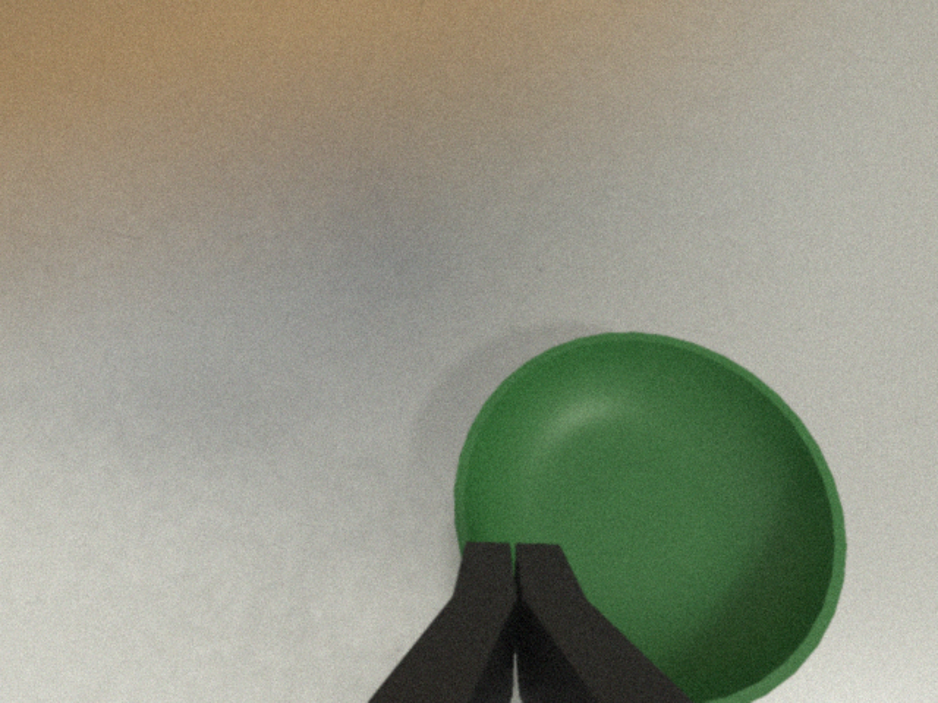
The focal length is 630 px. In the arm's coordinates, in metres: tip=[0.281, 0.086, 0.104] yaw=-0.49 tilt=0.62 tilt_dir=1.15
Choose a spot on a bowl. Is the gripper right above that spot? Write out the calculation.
Bowl: pixel (666, 504)
Going straight down, the gripper lands at: (508, 605)
Error right in the picture ≈ 0.048 m
Error up in the picture ≈ 0.031 m
Picture right, in the arm's axes = (cos(yaw), sin(yaw)) = (cos(-0.49), sin(-0.49)) = (0.882, -0.471)
Picture up, in the arm's axes = (-sin(yaw), cos(yaw)) = (0.471, 0.882)
Move = error right · picture right + error up · picture up = 0.048 · (0.882, -0.471) + 0.031 · (0.471, 0.882) = (0.057, 0.005) m
Goal = tip + move = (0.281, 0.086) + (0.057, 0.005) = (0.338, 0.091) m
Length of the move = √(0.057² + 0.005²) = 0.057 m
Lined up (within 0.02 m)? 0.057 ≥ 0.02, so no
